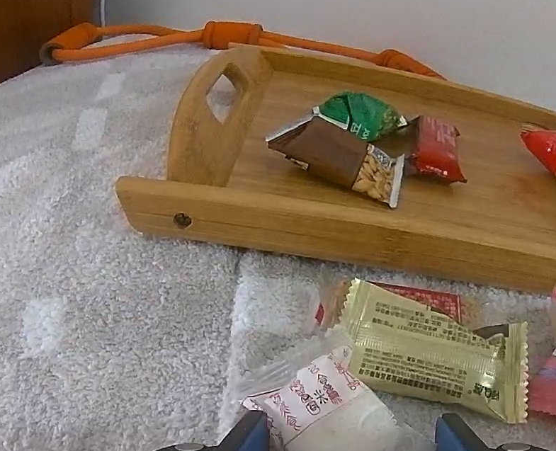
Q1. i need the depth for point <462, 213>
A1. 27.2 cm

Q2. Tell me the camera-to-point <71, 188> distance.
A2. 27.3 cm

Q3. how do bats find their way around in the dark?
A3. Most bats use echolocation, making high-pitched calls and listening for the echoes.

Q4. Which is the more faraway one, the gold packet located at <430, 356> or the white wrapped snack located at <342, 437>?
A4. The gold packet

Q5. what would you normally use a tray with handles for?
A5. It's for carrying or serving food and drinks.

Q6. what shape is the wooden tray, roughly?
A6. Roughly rectangular

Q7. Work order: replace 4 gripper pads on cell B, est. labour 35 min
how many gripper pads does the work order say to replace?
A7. 4 gripper pads

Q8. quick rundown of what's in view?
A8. A wooden tray, several wrapped snacks, an orange cord and a light grey towel-like cloth.

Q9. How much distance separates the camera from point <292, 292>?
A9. 22.2 cm

